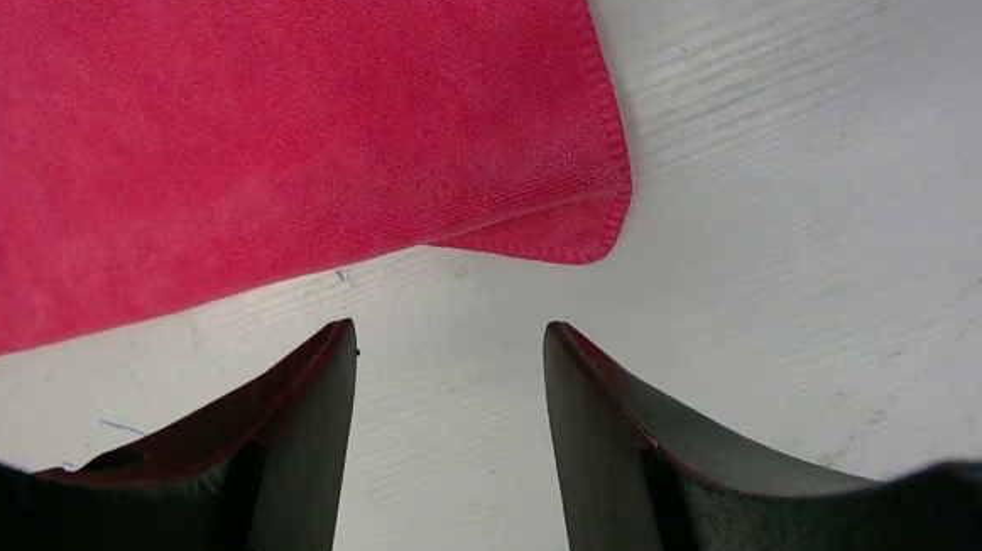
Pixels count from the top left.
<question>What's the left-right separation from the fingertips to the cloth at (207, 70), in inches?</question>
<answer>3.0 in left.</answer>
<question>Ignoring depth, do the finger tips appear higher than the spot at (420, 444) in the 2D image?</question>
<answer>Yes.</answer>
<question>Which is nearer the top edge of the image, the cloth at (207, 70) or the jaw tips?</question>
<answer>The cloth at (207, 70) is closer to the top edge than the jaw tips.</answer>
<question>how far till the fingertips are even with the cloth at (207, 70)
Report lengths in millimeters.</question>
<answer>98 mm from the fingertips.</answer>
